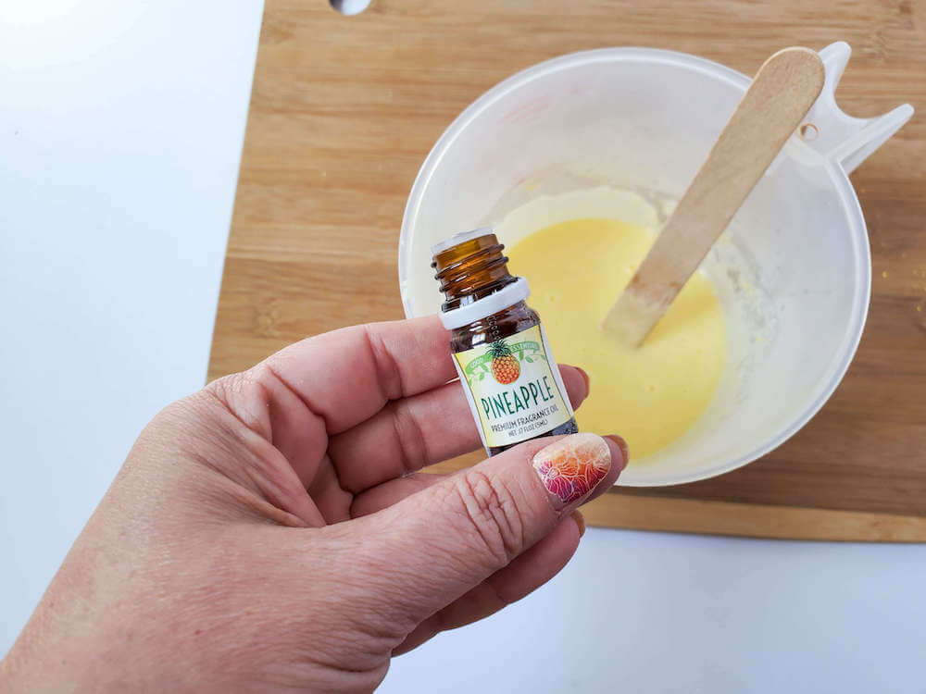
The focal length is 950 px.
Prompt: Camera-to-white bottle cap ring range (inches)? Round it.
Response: about 9 in

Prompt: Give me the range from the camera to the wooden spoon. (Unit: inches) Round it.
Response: about 10 in

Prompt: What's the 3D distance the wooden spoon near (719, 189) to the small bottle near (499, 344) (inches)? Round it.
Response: about 3 in

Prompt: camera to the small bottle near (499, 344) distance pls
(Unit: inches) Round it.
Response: about 8 in

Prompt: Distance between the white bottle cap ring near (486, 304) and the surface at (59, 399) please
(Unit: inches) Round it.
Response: about 7 in

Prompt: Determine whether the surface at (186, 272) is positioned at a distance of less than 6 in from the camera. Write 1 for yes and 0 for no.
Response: 0

